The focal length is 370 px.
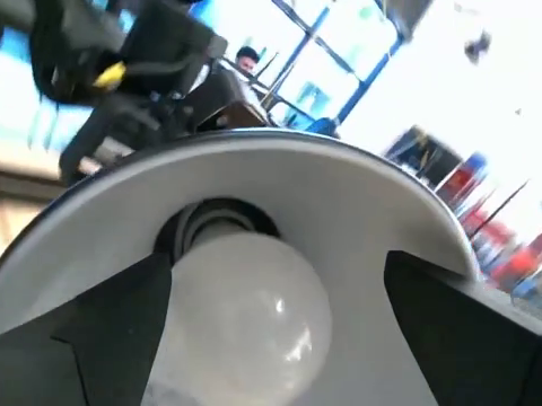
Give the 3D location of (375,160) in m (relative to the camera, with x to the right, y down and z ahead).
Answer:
(0.026, -0.011, 0.094)

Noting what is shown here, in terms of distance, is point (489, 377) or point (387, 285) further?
point (387, 285)

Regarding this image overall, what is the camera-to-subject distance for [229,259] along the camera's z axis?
0.401 ft

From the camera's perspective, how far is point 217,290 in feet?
0.40

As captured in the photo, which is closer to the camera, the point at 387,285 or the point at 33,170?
the point at 387,285

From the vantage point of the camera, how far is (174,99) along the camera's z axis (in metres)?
0.28

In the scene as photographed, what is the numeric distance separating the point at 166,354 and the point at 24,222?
503 mm

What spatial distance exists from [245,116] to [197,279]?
0.17 meters

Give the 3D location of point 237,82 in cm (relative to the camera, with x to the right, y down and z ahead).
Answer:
(-2.5, -8.7, 26.4)

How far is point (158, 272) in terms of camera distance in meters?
0.09

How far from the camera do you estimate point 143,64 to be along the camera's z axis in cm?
26.9

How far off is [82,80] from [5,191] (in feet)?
1.13

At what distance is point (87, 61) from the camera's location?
27.6 cm

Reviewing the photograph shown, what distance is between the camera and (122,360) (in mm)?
73

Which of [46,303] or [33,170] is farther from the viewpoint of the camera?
[33,170]

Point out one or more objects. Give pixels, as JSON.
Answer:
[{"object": "socket", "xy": [211, 220]}, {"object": "white lightbulb", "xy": [245, 310]}]

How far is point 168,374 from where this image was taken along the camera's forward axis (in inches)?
4.63
